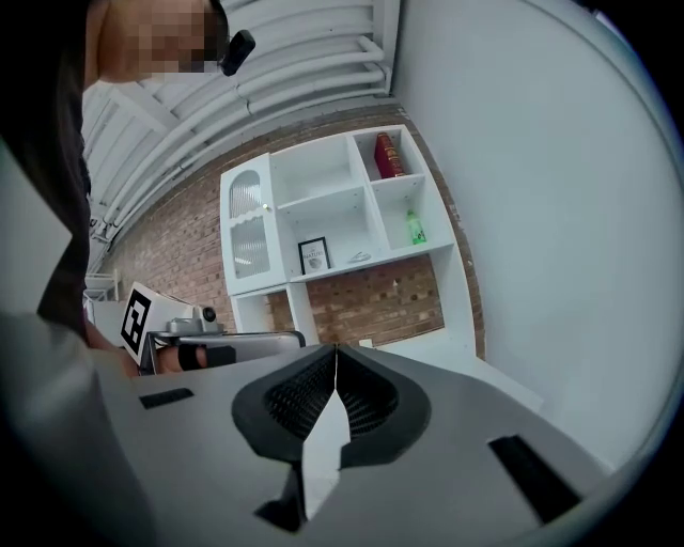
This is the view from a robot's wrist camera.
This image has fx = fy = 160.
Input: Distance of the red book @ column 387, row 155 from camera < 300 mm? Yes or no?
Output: no
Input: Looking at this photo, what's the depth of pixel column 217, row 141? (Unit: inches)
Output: 36.4 in
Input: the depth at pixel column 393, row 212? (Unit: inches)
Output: 32.6 in
